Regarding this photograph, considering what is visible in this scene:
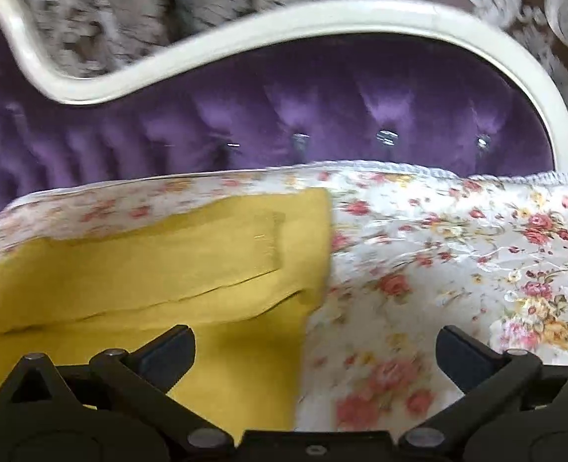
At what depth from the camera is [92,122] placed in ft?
1.65

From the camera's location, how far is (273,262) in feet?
0.86

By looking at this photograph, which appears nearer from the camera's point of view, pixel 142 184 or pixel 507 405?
pixel 507 405

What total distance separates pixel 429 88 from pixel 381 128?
0.215ft

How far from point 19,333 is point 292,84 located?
14.24 inches

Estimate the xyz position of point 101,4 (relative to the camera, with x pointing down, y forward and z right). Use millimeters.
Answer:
(-366, 463, -305)

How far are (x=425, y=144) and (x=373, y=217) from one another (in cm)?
10.6

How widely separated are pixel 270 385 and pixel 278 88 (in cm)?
30.3

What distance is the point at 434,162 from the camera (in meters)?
0.35

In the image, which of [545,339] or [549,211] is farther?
[549,211]

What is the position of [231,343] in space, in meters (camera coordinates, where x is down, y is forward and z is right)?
(0.068, 0.218, -0.033)

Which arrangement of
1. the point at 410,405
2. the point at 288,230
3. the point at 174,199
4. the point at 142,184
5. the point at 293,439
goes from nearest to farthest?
the point at 293,439
the point at 410,405
the point at 288,230
the point at 174,199
the point at 142,184

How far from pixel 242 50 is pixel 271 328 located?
1.053 ft

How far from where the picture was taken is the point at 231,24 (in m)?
0.39

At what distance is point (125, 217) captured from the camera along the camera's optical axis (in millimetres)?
405

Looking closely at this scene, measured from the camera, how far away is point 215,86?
403 mm

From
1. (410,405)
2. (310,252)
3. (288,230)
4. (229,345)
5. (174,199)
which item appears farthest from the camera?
(174,199)

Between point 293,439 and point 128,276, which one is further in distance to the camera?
point 128,276

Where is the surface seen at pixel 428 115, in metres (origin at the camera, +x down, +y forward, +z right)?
(-0.117, 0.335, 0.141)

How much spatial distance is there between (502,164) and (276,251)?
25.3 cm

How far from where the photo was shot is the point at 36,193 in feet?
1.78

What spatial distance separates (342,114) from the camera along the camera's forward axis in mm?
363

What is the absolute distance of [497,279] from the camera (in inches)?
9.19
